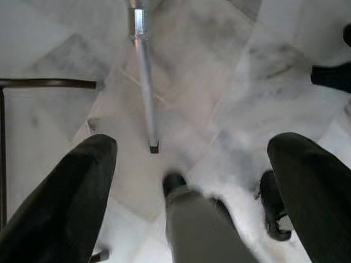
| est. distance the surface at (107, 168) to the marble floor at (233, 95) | 57.7 cm |
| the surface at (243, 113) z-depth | 62.3 cm |
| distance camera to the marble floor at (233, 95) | 62.4 cm |
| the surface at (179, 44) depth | 62.5 cm |
